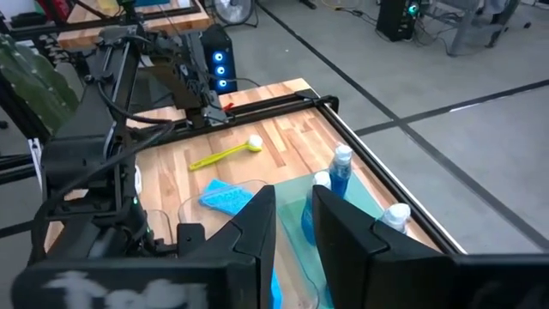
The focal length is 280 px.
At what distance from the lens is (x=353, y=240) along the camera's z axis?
6.6cm

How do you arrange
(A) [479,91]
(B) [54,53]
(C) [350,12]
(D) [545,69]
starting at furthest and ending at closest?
(C) [350,12], (D) [545,69], (A) [479,91], (B) [54,53]

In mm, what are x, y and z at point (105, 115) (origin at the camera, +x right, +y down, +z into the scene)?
(-181, -40, 299)

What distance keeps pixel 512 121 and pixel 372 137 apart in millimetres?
1177

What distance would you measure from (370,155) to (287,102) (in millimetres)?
325

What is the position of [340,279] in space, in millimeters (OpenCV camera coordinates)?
(19, 35, 77)

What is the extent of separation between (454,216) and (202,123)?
59.97 inches

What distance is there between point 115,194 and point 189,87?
0.406m

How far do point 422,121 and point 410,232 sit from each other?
1.959m

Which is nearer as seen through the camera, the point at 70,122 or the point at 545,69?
the point at 70,122

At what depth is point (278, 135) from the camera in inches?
31.20

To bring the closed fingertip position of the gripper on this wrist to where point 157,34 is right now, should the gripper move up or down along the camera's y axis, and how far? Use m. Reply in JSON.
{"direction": "up", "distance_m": 0.205}

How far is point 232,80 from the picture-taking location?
248.9 centimetres

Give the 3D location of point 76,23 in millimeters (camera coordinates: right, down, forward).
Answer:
(-1078, -709, 1513)

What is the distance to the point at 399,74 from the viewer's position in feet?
9.247

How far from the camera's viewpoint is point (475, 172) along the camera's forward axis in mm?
1815

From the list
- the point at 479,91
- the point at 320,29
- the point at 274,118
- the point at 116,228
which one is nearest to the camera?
the point at 116,228

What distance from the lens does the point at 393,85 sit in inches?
104.95

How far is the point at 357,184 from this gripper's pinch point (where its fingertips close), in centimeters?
51.3

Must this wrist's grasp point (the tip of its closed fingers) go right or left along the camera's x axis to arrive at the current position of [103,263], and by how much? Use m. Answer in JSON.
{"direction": "left", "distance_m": 0.032}

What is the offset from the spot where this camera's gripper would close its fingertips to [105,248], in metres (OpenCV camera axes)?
(-0.173, 0.074, 0.159)

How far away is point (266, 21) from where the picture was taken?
415.6 cm

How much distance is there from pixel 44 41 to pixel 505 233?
8.690ft

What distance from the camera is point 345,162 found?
1.650 feet

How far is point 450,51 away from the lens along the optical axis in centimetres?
309.9

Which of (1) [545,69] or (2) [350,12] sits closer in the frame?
(1) [545,69]

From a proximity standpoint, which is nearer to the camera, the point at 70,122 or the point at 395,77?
the point at 70,122
